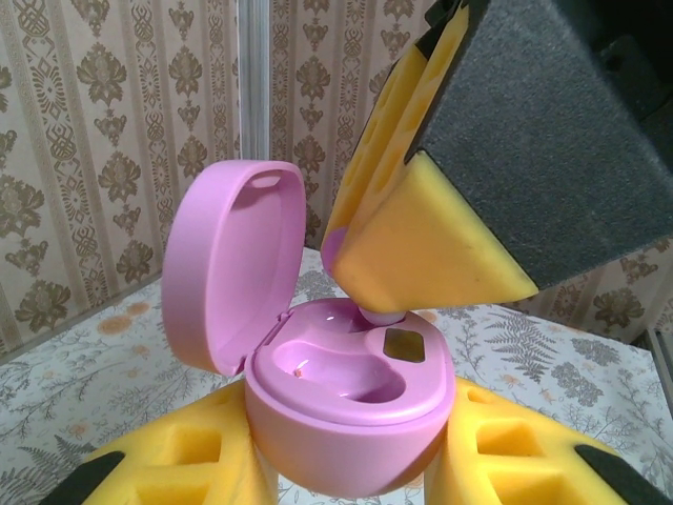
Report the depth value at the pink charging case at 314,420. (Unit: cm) about 6.1 centimeters
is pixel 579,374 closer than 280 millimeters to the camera no
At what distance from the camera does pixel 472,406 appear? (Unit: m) about 0.074 meters
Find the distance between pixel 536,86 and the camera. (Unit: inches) about 2.6 inches
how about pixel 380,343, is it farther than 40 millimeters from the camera yes
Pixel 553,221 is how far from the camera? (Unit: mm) about 72 millimeters
